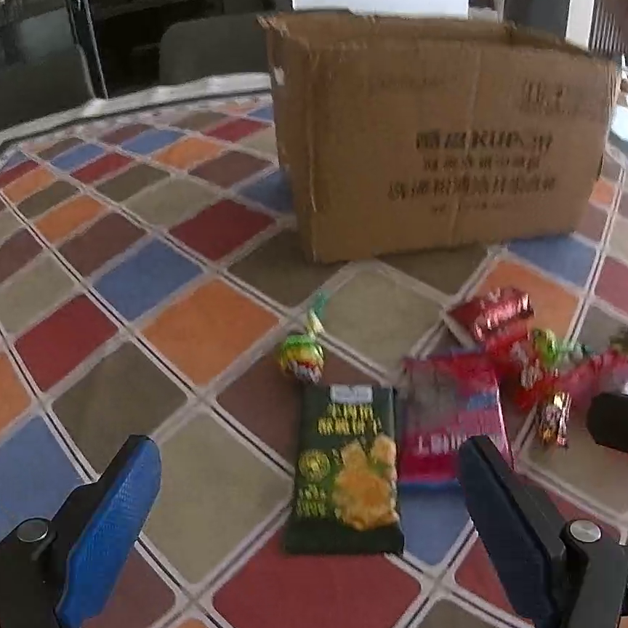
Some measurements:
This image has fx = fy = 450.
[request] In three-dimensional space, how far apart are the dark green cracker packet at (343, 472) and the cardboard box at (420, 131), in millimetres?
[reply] 189 mm
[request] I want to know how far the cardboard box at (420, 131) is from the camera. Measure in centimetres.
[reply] 24 cm
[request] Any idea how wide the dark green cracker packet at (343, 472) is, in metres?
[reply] 0.05 m
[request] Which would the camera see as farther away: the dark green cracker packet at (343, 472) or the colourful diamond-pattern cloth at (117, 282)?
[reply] the colourful diamond-pattern cloth
